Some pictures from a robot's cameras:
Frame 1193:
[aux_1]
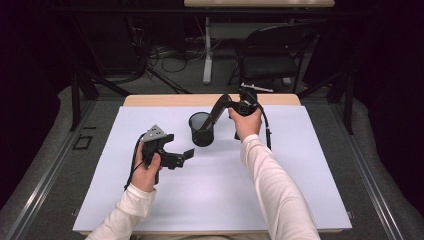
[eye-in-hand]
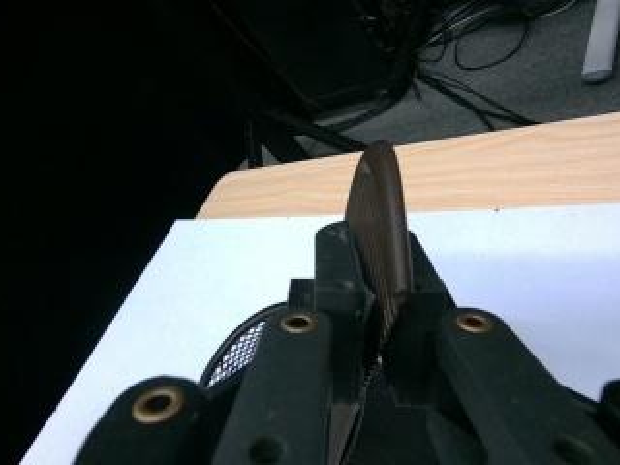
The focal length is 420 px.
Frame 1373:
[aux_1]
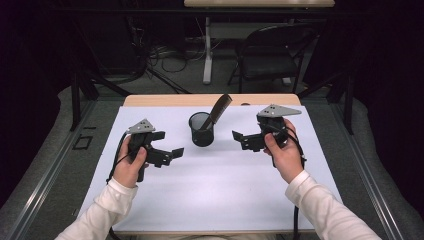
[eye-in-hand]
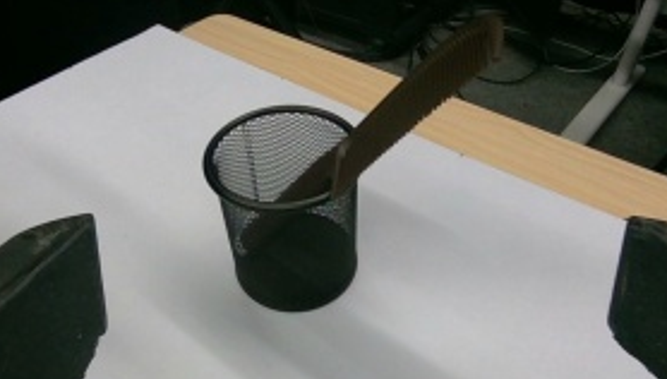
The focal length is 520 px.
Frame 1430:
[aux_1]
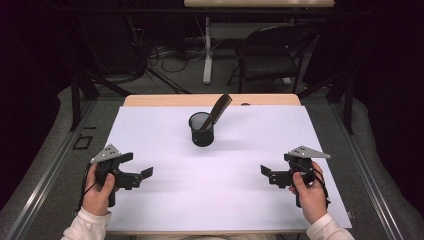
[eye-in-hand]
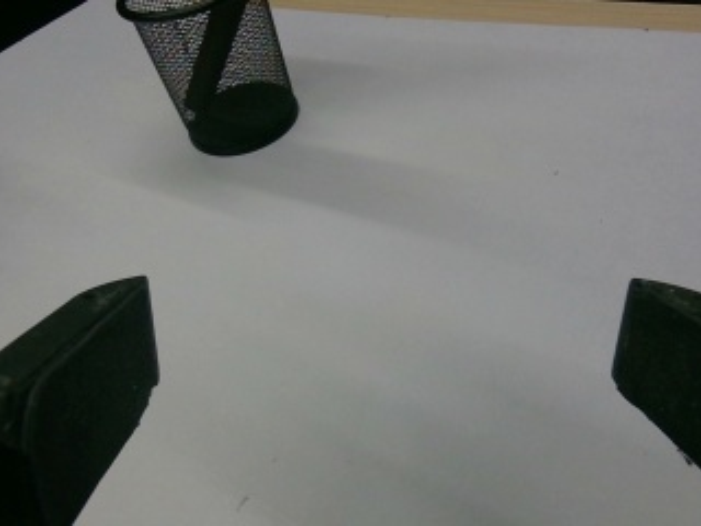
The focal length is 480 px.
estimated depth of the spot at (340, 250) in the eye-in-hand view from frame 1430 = 0.26m.
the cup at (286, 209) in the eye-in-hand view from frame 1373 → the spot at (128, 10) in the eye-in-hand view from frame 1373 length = 1.40m.
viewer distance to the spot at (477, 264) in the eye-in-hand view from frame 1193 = 0.26m.
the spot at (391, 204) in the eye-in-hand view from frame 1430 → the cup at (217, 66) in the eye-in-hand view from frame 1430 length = 0.13m.
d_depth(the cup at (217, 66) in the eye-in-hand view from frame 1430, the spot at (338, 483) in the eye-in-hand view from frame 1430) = 0.10m.
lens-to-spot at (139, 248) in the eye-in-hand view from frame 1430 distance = 0.28m.
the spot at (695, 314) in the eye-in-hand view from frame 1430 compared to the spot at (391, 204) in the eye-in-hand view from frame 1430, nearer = The spot at (695, 314) in the eye-in-hand view from frame 1430.
